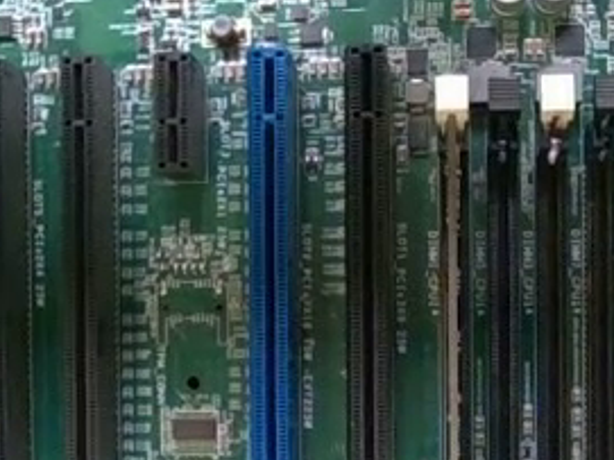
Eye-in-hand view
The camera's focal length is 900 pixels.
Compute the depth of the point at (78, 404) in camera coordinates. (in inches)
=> 7.6 in
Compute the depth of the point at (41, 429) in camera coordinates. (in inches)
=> 8.0 in
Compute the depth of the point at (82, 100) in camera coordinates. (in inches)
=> 7.9 in
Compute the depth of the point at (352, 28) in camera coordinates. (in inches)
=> 8.0 in
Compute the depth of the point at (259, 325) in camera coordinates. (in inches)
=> 7.4 in
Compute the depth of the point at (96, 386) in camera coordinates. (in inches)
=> 7.6 in
